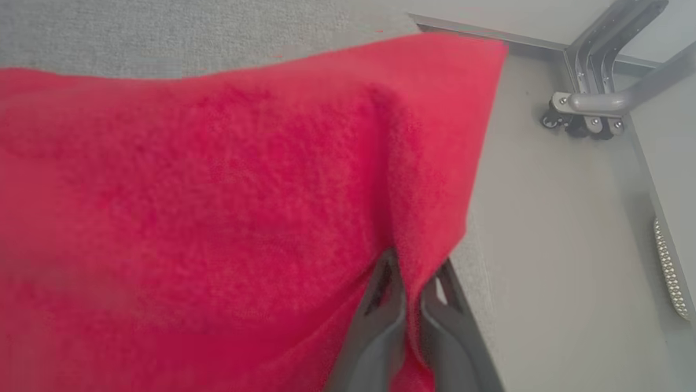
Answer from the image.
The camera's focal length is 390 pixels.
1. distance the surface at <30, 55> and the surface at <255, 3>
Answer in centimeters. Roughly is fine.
Best guess: 13 centimeters.
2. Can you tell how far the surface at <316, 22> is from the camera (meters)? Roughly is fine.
0.28 meters, roughly.
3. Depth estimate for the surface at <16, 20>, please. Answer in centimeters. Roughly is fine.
Maybe 23 centimeters.
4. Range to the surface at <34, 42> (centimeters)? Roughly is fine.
The surface at <34, 42> sits about 22 centimeters away.
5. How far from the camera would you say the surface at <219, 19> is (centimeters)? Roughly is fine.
The camera is 26 centimeters from the surface at <219, 19>.
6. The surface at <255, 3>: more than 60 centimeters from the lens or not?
no
